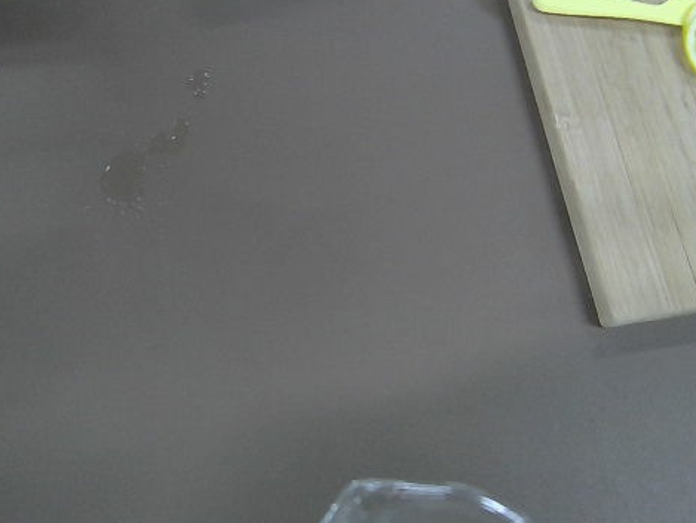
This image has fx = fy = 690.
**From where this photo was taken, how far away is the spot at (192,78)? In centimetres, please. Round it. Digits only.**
49

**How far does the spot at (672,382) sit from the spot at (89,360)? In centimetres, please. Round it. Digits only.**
37

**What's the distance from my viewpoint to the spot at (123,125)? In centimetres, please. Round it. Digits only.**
47

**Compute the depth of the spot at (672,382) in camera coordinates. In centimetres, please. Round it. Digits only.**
44

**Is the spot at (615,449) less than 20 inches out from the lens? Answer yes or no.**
yes

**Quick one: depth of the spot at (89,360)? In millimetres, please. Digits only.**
420

